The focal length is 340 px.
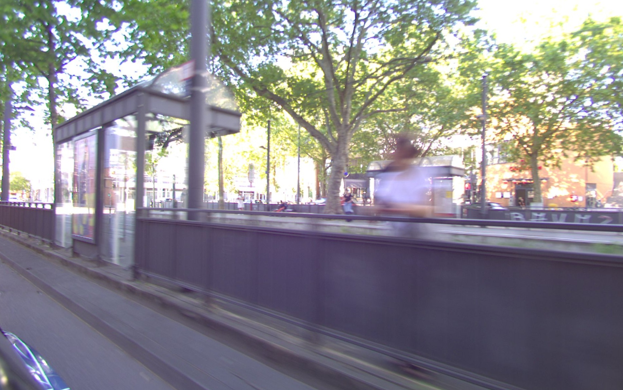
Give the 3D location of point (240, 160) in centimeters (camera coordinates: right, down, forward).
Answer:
(-968, -456, 4553)

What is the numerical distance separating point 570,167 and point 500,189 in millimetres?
8450

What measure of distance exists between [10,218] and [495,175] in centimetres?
5387

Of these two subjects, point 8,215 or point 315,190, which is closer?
point 8,215

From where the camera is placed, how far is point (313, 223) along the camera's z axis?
1496 cm

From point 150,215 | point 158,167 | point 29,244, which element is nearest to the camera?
point 150,215

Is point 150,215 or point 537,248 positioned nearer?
point 150,215

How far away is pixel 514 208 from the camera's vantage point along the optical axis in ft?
47.7

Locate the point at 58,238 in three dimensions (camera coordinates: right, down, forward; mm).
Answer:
(-5401, 896, 7130)

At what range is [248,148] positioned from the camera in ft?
147

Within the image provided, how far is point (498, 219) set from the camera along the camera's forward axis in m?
1.76

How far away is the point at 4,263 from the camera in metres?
7.21

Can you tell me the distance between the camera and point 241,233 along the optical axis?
12.9 meters

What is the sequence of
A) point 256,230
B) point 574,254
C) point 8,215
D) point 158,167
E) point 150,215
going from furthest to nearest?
point 158,167
point 256,230
point 8,215
point 574,254
point 150,215

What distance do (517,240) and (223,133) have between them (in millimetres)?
8825

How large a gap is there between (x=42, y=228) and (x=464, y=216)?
9.42 meters

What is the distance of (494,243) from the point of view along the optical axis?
33.5 feet

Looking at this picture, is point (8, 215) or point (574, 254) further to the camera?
point (8, 215)

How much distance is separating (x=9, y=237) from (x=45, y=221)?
10.9 ft

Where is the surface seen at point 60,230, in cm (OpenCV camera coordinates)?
(-508, 69, 678)

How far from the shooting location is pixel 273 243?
397 inches

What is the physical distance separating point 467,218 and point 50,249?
27.5 feet

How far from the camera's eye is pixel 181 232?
45.0ft
